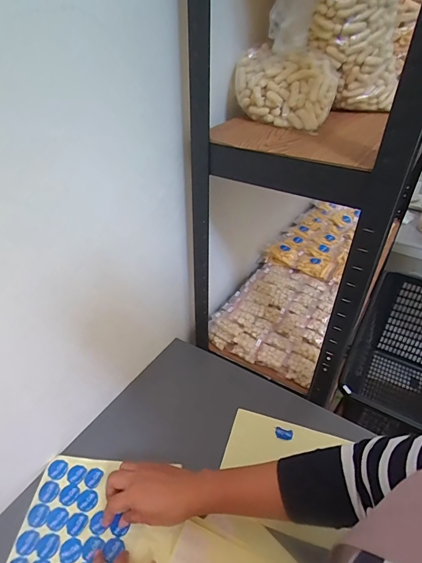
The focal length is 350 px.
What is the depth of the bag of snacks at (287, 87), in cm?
56.5
